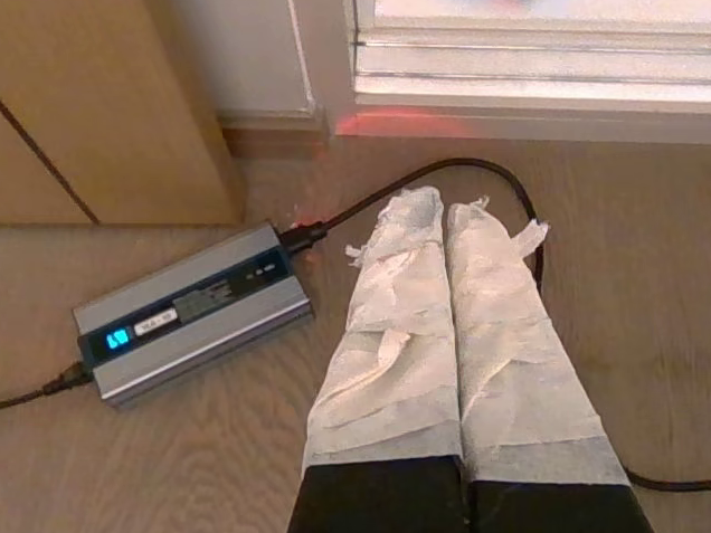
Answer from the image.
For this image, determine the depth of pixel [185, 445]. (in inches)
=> 28.1 in
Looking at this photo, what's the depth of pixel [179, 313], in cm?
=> 71.2 cm
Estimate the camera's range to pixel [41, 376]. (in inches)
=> 29.5 in
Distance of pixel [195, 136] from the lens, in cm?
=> 63.3 cm
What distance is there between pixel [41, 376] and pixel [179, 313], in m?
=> 0.168 m
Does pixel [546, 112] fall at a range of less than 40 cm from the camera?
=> no
